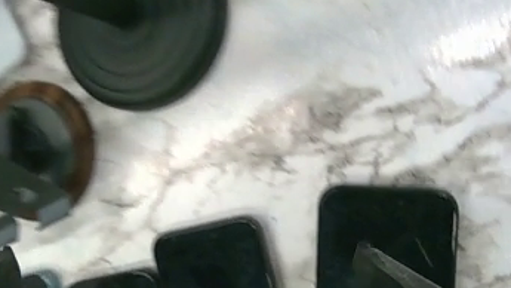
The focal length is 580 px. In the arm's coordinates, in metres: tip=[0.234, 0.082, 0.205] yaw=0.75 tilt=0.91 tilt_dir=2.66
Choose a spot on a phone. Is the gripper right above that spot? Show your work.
Phone: pixel (215, 272)
Spot straight below the gripper: (330, 210)
Offset right in the picture ≈ -0.068 m
Offset up in the picture ≈ -0.038 m
Picture right, in the arm's axes = (cos(yaw), sin(yaw)) = (cos(0.75), sin(0.75)) = (0.732, 0.682)
Picture up, in the arm's axes = (-sin(yaw), cos(yaw)) = (-0.682, 0.732)
Move = offset right · picture right + offset up · picture up = -0.068 · (0.732, 0.682) + (-0.038) · (-0.682, 0.732) = (-0.024, -0.074) m
Goal = tip + move = (0.234, 0.082) + (-0.024, -0.074) = (0.210, 0.008) m
Distance to move = √((-0.024)² + (-0.074)²) = 0.078 m
Lined up (within 0.02 m)? 0.078 ≥ 0.02, so no
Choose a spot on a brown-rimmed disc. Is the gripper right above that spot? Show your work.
Brown-rimmed disc: pixel (37, 125)
Spot straight below the gripper: (330, 210)
Offset right in the picture ≈ -0.188 m
Offset up in the picture ≈ 0.053 m
Picture right, in the arm's axes = (cos(yaw), sin(yaw)) = (cos(0.75), sin(0.75)) = (0.732, 0.682)
Picture up, in the arm's axes = (-sin(yaw), cos(yaw)) = (-0.682, 0.732)
Move = offset right · picture right + offset up · picture up = -0.188 · (0.732, 0.682) + 0.053 · (-0.682, 0.732) = (-0.174, -0.089) m
Goal = tip + move = (0.234, 0.082) + (-0.174, -0.089) = (0.060, -0.007) m
Distance to move = √((-0.174)² + (-0.089)²) = 0.195 m
Lined up (within 0.02 m)? 0.195 ≥ 0.02, so no
